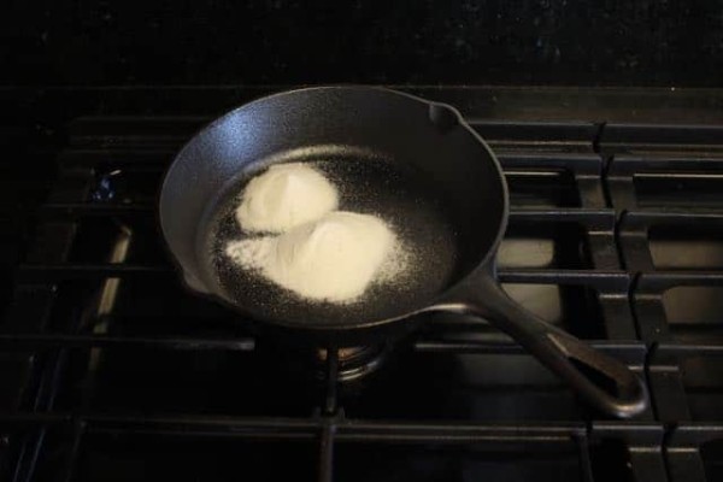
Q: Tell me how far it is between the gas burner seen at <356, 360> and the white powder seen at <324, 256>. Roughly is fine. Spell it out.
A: eight centimetres
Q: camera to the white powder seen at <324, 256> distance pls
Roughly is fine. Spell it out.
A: ninety-four centimetres
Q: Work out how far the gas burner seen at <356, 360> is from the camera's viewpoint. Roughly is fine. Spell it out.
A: ninety-four centimetres
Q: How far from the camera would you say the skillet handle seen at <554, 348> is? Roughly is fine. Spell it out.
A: eighty-two centimetres
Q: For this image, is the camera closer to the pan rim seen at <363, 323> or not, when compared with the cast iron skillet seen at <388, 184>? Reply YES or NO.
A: YES
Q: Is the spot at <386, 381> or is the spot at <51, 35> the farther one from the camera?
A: the spot at <51, 35>
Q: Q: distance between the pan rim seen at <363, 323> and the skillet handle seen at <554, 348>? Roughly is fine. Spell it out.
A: thirteen centimetres
